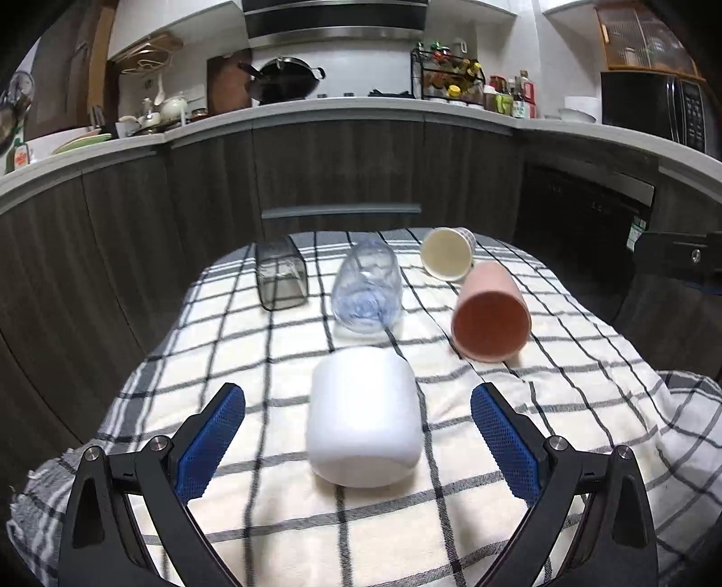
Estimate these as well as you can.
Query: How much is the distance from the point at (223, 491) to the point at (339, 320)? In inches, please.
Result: 7.3 in.
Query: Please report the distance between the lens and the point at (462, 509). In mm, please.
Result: 129 mm.
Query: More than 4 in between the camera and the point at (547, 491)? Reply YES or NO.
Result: NO.
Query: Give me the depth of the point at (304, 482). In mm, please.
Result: 150 mm.
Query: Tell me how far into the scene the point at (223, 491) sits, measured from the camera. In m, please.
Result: 0.137 m.
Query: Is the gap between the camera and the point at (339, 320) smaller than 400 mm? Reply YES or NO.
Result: YES.
